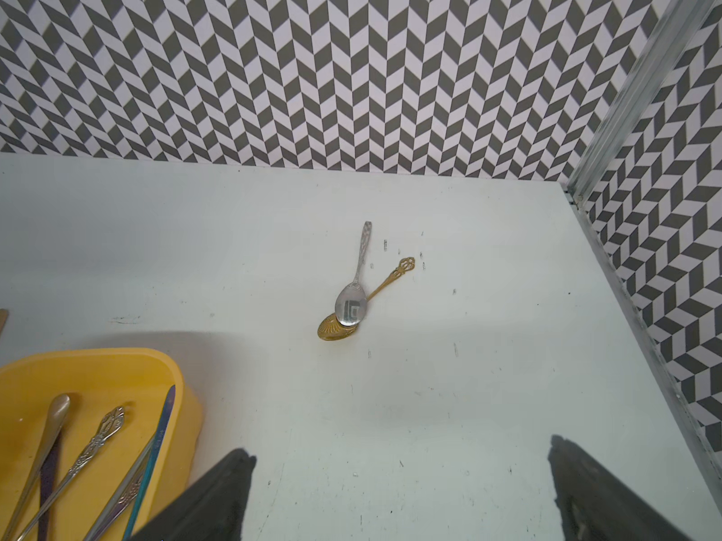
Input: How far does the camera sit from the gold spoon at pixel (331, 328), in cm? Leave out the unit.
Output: 34.3
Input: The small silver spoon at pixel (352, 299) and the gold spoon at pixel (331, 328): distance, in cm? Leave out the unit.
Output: 4.7
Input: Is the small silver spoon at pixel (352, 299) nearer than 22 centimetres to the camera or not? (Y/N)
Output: N.
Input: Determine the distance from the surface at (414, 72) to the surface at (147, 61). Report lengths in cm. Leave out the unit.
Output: 37.2
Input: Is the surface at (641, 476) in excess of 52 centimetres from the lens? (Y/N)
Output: N.
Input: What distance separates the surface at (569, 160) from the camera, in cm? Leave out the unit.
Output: 51.7
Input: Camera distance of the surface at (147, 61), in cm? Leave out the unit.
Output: 45.4
